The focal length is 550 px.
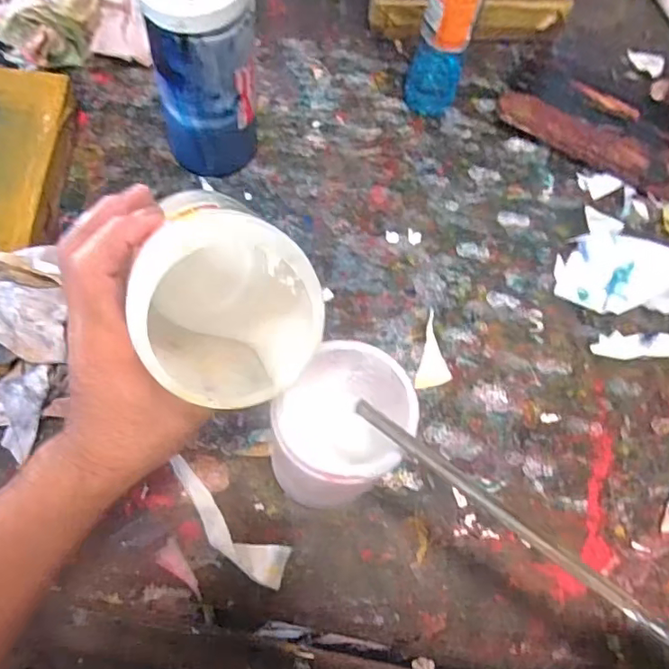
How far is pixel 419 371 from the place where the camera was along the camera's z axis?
537 millimetres

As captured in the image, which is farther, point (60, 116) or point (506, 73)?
point (506, 73)

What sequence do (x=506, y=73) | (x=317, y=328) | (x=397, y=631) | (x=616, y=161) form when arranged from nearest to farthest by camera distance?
(x=317, y=328)
(x=397, y=631)
(x=616, y=161)
(x=506, y=73)

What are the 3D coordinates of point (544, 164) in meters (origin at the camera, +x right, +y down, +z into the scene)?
(0.233, -0.180, 0.679)

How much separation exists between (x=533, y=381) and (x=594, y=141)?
11.53 inches

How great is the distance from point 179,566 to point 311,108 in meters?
0.524

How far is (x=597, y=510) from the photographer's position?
49.3 centimetres

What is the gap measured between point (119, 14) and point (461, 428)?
58.1 centimetres

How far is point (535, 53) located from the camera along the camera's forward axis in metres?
0.757

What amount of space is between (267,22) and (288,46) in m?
0.045

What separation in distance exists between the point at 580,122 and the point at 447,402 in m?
0.369

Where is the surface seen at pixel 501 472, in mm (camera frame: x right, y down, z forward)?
(151, 132, 499)

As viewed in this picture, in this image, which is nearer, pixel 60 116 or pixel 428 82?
pixel 60 116

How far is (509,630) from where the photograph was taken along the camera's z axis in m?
0.443

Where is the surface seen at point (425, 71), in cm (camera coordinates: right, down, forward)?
(9.8, -28.4, 68.7)

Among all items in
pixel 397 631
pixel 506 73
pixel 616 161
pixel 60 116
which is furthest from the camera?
pixel 506 73

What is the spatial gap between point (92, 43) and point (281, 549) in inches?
23.79

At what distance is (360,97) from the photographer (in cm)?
69.8

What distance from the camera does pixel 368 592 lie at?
1.456ft

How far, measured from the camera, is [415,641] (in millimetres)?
435

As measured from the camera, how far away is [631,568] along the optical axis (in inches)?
18.59

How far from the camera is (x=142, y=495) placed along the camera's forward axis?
1.497 feet

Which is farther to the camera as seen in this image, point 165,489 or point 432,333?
point 432,333
